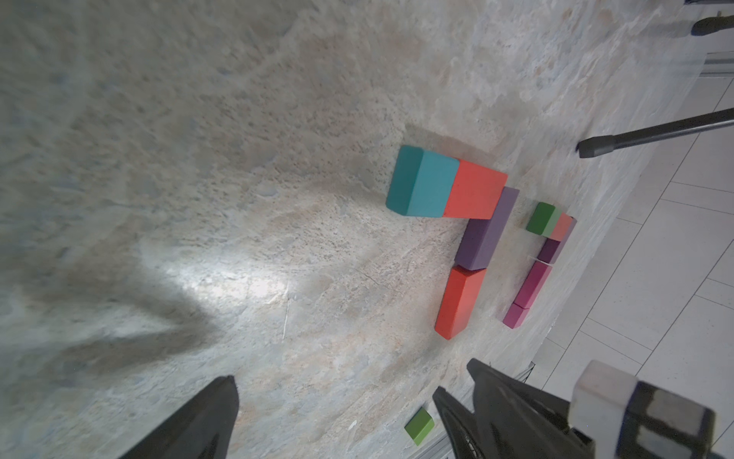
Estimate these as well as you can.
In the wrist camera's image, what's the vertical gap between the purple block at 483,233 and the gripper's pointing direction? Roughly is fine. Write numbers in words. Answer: up: one centimetre
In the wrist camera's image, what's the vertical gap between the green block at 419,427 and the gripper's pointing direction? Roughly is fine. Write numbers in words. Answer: down: twenty centimetres
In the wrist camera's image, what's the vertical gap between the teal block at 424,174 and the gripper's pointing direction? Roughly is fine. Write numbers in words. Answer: up: six centimetres
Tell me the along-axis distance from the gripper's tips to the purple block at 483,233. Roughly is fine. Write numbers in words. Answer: ten centimetres
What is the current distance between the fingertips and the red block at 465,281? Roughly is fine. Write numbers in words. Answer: thirteen centimetres
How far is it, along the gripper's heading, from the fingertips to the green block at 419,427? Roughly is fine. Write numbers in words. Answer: ten centimetres
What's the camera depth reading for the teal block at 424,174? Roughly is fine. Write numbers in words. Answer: twelve centimetres
